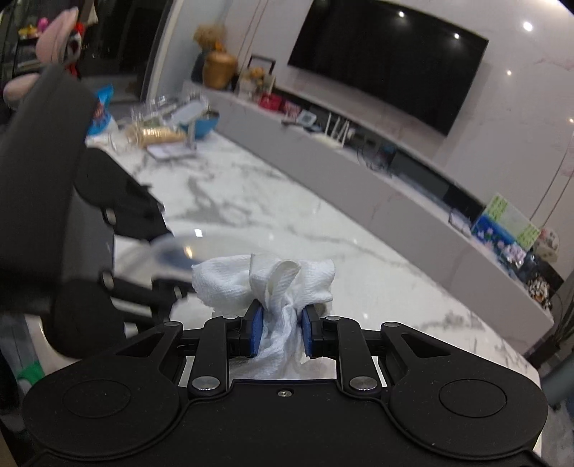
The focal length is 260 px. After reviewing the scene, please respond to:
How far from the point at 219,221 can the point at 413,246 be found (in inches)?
48.16

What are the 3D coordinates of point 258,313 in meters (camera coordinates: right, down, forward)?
(-0.011, 0.030, 0.109)

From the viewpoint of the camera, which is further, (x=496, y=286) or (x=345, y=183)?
(x=345, y=183)

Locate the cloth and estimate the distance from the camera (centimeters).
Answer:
(265, 283), 11.5 centimeters

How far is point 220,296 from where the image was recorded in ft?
0.410

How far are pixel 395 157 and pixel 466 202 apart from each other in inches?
20.89

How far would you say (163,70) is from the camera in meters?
1.929

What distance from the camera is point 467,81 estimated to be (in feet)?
3.210

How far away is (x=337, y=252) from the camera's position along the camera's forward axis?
17.31 inches

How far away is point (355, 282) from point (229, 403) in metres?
0.363

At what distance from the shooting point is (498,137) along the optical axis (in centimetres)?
104.3

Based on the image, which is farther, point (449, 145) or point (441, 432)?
point (449, 145)

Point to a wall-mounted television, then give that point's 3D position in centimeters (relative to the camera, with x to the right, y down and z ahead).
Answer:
(387, 60), at (59.3, -103.7, 121.3)

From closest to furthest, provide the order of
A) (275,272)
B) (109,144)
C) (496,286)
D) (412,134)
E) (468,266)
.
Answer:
1. (275,272)
2. (109,144)
3. (496,286)
4. (468,266)
5. (412,134)

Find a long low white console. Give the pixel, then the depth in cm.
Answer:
[394, 212], 135.4 cm

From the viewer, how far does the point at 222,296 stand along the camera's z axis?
12.5cm

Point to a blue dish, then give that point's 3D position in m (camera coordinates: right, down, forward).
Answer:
[202,124], at (-0.202, -0.284, 0.589)

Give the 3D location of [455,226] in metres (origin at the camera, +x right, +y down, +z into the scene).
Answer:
(0.918, -0.076, 1.237)

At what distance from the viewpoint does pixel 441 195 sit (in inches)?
56.00

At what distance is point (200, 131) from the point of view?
0.611m

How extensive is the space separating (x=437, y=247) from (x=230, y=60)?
2.018 metres
